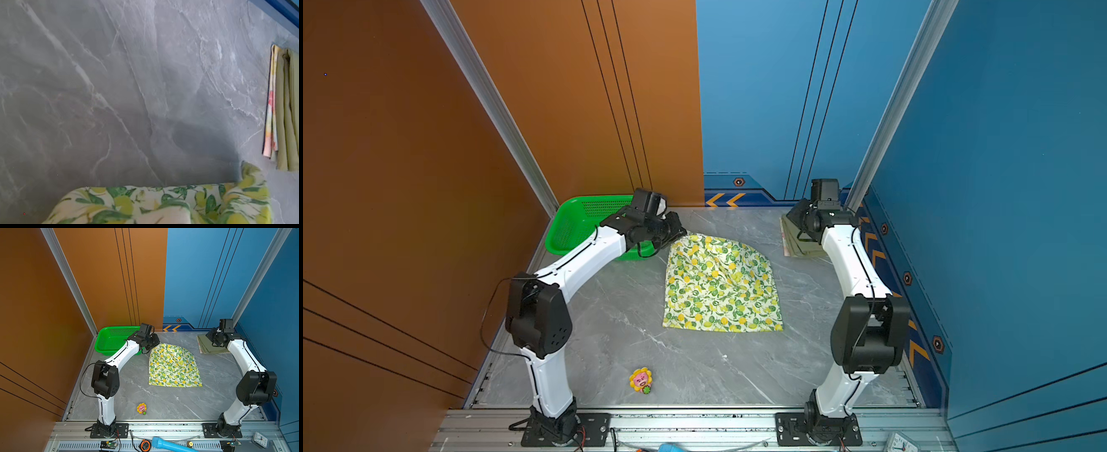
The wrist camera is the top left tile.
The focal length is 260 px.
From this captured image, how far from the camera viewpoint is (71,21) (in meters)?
0.262

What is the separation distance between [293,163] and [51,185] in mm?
360

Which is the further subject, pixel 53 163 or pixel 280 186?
pixel 280 186

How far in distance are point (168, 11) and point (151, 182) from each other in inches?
7.55

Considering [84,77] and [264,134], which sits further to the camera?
[264,134]

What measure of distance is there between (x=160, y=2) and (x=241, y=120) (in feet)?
0.666

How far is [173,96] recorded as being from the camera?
1.066ft

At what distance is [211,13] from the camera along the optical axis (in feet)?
1.207

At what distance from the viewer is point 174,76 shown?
327mm

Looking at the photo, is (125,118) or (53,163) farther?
(125,118)

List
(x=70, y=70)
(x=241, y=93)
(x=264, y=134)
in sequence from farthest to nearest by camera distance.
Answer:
(x=264, y=134)
(x=241, y=93)
(x=70, y=70)

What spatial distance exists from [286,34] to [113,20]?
365mm

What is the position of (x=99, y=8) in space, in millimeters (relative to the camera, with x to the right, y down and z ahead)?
(-48, -96, 276)

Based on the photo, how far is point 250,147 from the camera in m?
0.410

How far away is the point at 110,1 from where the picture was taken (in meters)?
0.283

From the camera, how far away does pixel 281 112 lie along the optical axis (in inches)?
16.73

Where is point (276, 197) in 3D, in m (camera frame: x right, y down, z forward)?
(0.231, 0.146, 0.450)

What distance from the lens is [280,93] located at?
43.1 centimetres

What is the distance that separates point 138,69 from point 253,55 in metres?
0.225

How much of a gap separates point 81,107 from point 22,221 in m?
0.102

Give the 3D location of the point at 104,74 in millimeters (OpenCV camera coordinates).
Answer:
(-43, -35, 277)

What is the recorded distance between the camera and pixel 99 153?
0.271m

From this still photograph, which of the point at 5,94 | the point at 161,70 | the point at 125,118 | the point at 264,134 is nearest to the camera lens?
the point at 5,94
